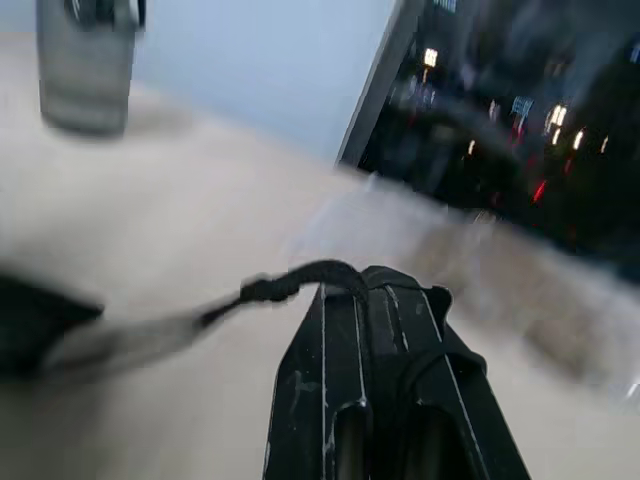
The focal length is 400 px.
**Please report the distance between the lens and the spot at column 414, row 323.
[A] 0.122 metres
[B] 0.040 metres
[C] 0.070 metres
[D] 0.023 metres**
C

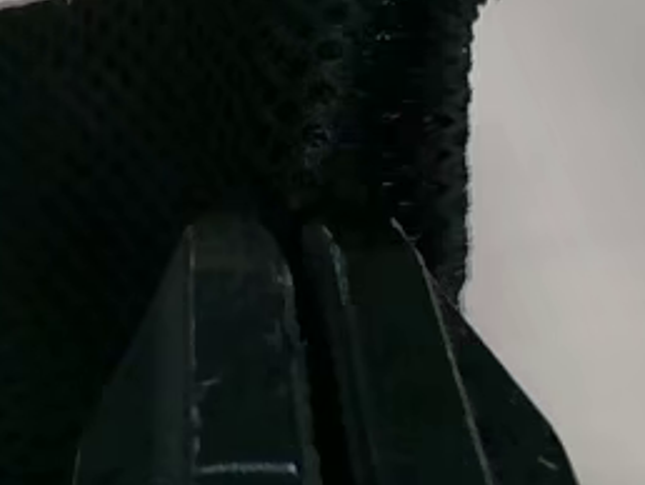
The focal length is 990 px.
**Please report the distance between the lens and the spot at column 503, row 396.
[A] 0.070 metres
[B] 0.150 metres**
A

